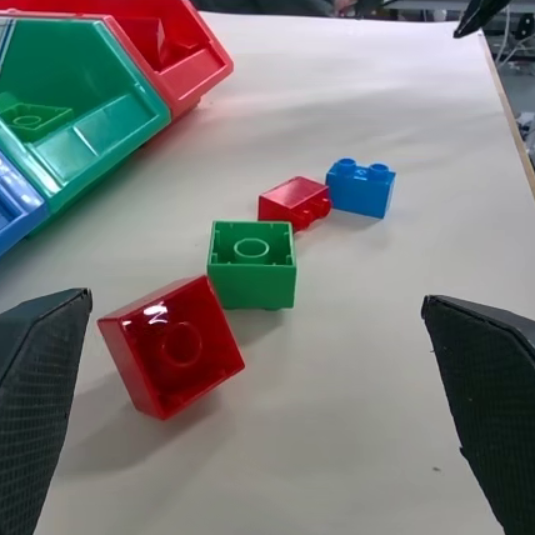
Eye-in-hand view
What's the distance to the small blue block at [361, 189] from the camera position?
It's 9.8 inches away.
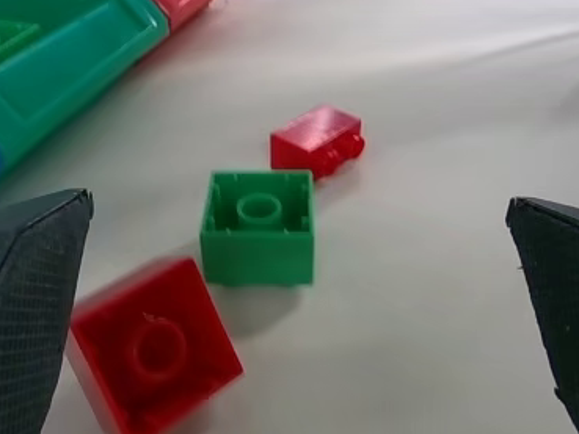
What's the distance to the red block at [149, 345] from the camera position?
It's 5.6 inches away.
